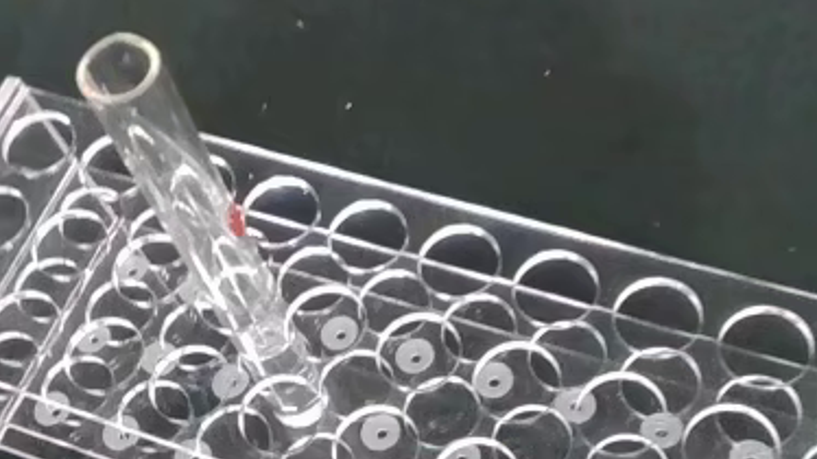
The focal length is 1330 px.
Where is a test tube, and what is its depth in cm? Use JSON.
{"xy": [123, 79], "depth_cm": 25.1}
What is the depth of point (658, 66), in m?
0.411
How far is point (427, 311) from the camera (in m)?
0.376
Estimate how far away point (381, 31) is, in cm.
43.6
